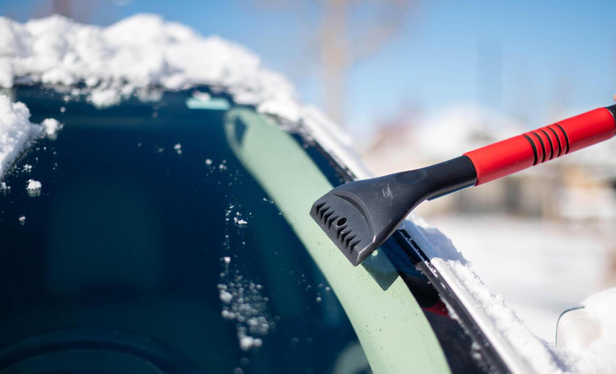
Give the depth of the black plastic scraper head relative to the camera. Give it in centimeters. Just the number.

51.2

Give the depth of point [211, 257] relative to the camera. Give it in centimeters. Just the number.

50.3

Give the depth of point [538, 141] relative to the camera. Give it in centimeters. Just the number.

60.7

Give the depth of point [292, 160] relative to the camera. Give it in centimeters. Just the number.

68.9

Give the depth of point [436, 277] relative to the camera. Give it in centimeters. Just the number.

51.4

